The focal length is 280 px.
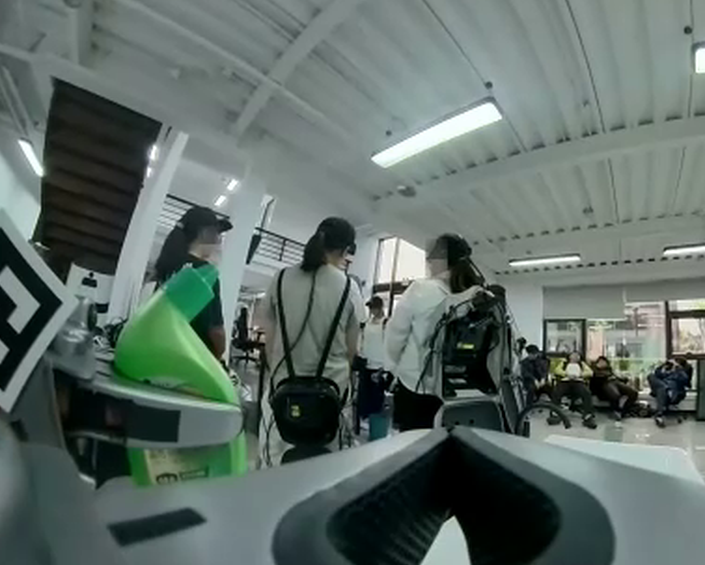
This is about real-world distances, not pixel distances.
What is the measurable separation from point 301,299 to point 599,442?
166.2 cm

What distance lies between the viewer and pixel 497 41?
4.377 feet

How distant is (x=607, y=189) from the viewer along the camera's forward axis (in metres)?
2.176

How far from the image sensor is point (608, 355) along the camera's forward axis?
3.281 metres

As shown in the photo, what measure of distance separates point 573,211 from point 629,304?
213.8 cm

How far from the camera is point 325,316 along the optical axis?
45.55 inches

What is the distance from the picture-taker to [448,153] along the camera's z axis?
2.576 metres

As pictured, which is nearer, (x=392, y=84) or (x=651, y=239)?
(x=392, y=84)

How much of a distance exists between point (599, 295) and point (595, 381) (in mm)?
1507

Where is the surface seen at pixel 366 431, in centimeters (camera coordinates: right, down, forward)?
(8.6, 171.8, 309.0)

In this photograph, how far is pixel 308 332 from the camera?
1.142 metres

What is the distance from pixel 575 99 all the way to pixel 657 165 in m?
1.269

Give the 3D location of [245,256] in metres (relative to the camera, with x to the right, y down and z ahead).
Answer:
(-1.037, -0.249, 2.820)

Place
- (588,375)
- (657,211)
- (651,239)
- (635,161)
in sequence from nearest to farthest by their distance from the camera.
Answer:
(635,161)
(657,211)
(651,239)
(588,375)

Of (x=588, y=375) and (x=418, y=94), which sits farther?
(x=588, y=375)

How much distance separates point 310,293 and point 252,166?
7.465ft

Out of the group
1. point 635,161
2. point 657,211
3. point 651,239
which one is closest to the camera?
point 635,161

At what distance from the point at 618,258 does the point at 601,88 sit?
3347 mm

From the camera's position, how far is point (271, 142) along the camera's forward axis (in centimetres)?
296.5

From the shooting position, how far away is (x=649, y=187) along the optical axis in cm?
184.6

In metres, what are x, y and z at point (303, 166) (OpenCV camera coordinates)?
(-0.612, -1.323, 3.289)

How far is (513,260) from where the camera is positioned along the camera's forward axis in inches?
158.19

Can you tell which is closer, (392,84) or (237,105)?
(392,84)
